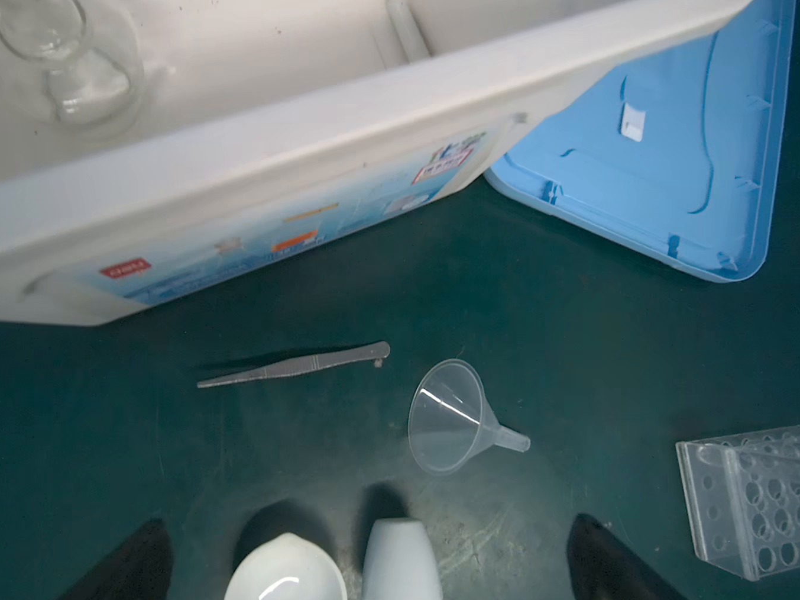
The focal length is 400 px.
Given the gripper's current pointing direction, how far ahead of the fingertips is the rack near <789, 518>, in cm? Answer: about 11cm
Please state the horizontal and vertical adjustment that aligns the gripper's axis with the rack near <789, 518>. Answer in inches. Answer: right 11in / down 6in
